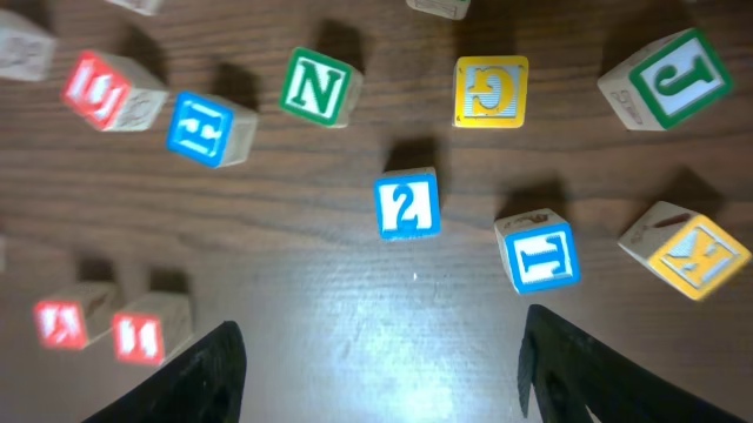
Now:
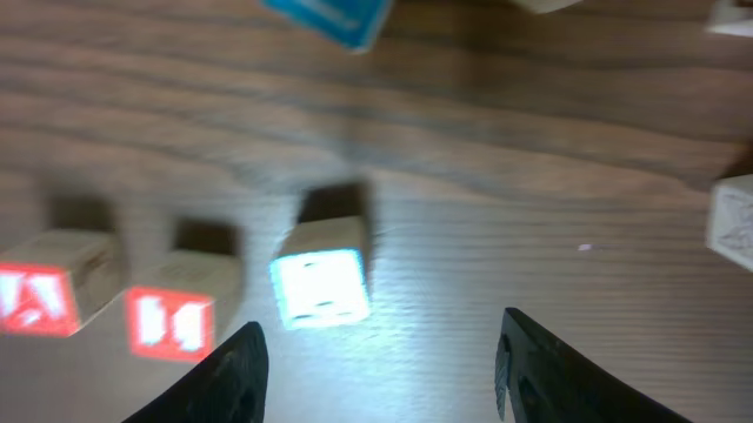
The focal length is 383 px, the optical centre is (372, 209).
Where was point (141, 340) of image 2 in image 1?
[122, 349]
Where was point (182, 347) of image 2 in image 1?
[147, 354]
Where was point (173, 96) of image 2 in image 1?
[143, 195]
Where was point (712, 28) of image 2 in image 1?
[456, 123]
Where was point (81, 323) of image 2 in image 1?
[89, 341]
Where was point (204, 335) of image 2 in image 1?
[158, 345]
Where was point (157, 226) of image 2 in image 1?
[139, 276]
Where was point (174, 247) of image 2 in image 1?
[150, 290]
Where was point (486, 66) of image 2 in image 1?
[320, 160]
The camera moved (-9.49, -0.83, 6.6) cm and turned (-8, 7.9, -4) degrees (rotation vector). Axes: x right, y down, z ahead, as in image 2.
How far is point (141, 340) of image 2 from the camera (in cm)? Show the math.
Same point in image 1: (122, 349)
Lens distortion: small
Corrected for the turn = (122, 349) rotated by (8, -7.9, 4) degrees = (43, 282)
Shift in x = 43 - 141 = -98 px
Pixels from centre = 43 - 372 = -329 px
Depth = (focal length * move right - pixels from centre * move ahead) / shift = (383 * (-9.49) - (-329) * 6.6) / (-98) = (-3634.67 - (-2171.4)) / (-98) = -1463.27 / (-98) = 14.9 cm
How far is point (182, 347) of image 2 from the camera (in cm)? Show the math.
Same point in image 1: (147, 354)
Lens distortion: small
Corrected for the turn = (147, 354) rotated by (8, -7.9, 4) degrees = (72, 288)
Shift in x = 72 - 182 = -110 px
Pixels from centre = 72 - 372 = -300 px
Depth = (focal length * move right - pixels from centre * move ahead) / shift = (383 * (-9.49) - (-300) * 6.6) / (-110) = (-3634.67 - (-1980)) / (-110) = -1654.67 / (-110) = 15.0 cm
